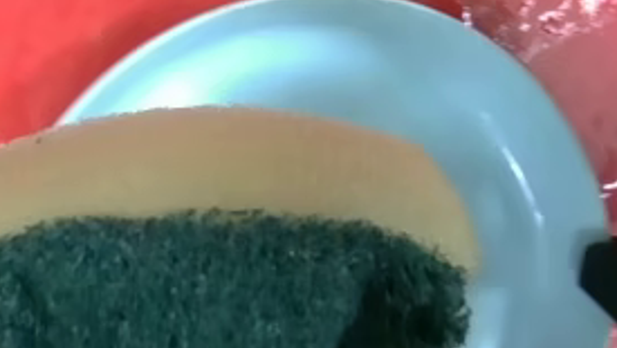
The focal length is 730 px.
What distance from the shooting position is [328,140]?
0.078 metres

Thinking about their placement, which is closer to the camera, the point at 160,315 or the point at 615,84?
the point at 160,315

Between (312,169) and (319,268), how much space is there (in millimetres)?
11

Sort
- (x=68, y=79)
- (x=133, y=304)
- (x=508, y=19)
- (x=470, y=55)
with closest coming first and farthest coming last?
(x=133, y=304)
(x=68, y=79)
(x=470, y=55)
(x=508, y=19)

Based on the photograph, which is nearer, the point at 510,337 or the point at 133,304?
the point at 133,304

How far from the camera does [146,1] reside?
19.3cm

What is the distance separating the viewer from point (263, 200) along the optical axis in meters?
0.070

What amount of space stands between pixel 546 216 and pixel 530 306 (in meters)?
0.030

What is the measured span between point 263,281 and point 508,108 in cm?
16.7

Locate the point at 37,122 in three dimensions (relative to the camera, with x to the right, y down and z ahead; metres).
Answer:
(-0.072, -0.014, 0.186)

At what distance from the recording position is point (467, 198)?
0.230 meters

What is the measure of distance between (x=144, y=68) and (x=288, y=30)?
4.1 centimetres

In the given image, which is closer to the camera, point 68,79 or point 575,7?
point 68,79

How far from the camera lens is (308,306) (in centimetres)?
6.8

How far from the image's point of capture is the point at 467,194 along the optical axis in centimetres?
23.0

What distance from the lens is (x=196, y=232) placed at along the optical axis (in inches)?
2.62

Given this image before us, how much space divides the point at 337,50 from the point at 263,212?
0.465 feet

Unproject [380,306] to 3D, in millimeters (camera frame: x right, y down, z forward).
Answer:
(7, 13, 72)

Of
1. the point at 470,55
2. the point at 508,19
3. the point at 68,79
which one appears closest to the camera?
the point at 68,79

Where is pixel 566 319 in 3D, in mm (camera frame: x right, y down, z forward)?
(80, 46, 239)

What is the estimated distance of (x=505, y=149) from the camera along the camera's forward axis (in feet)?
0.747

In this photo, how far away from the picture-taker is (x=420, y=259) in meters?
0.071
